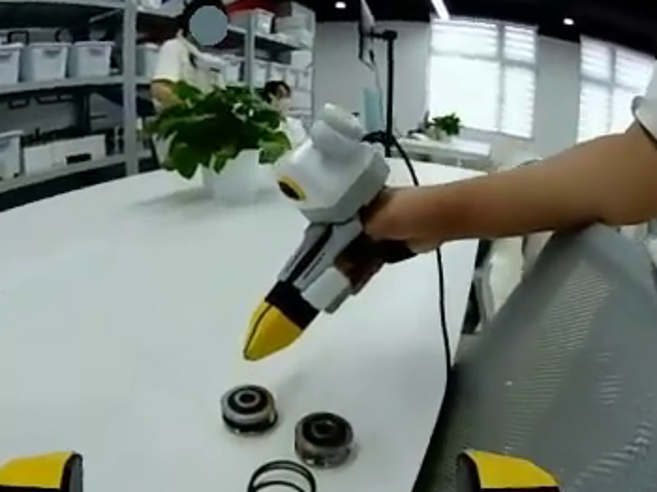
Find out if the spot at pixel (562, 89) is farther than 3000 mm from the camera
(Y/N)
Y
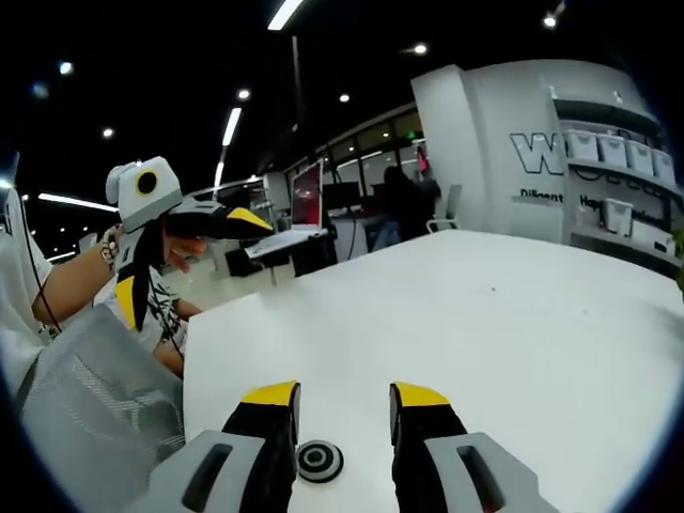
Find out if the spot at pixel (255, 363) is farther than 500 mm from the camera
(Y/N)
N
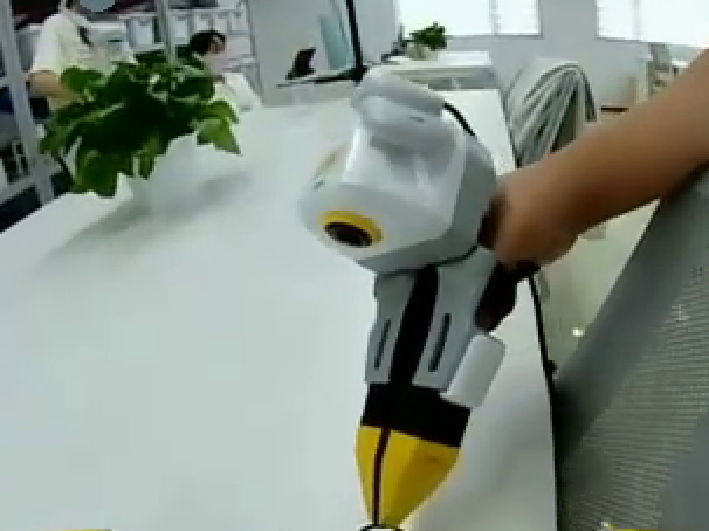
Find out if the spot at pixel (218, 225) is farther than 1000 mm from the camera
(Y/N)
N
